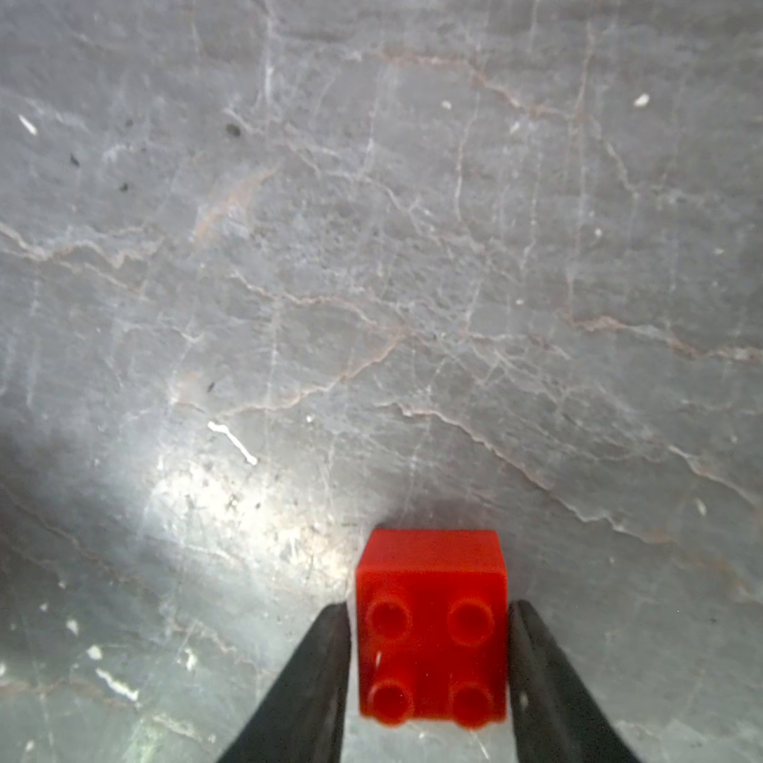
(1) How should the jaws travel relative to themselves to get to the red two-by-two brick at pixel (432, 576) in cm?
Solution: 0.1 to the right, 1.6 up and 0.1 back
